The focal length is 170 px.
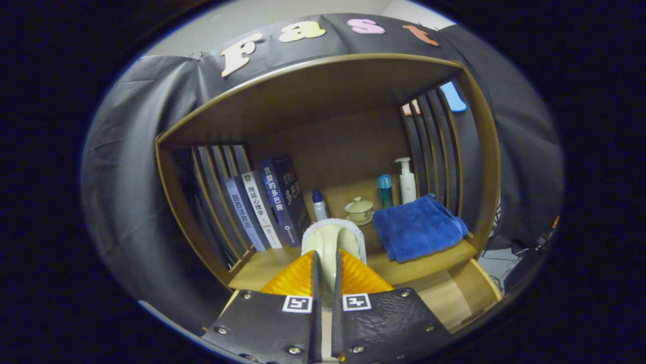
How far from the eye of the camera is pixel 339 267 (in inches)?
4.20

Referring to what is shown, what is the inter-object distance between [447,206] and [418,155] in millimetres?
211

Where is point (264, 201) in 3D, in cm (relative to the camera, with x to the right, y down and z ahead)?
(-15.4, 3.6, 39.3)

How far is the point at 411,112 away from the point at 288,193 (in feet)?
1.371

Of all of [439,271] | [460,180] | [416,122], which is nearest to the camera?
[439,271]

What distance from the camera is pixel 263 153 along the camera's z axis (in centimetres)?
51.0

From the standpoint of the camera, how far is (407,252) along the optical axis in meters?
0.248

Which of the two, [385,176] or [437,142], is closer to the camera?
[437,142]

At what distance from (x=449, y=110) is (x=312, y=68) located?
25.9cm

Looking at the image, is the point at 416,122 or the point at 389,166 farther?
the point at 389,166

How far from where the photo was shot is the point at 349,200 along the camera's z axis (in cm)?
53.2

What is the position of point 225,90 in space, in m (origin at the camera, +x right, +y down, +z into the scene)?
(-0.462, -0.513, 0.520)

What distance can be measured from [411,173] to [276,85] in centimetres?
40.4

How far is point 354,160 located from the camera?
49.6 centimetres

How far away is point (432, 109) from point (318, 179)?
39.7cm

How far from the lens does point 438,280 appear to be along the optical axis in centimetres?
26.8

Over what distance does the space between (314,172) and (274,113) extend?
257 millimetres

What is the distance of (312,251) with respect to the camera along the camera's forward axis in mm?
139

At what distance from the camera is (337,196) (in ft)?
1.742

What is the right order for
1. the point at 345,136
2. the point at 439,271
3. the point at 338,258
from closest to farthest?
the point at 338,258 < the point at 439,271 < the point at 345,136

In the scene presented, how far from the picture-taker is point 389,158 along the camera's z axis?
0.484 metres

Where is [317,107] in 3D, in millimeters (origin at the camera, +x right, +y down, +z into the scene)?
(-19, -214, 338)

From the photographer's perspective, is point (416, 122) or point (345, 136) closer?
point (416, 122)
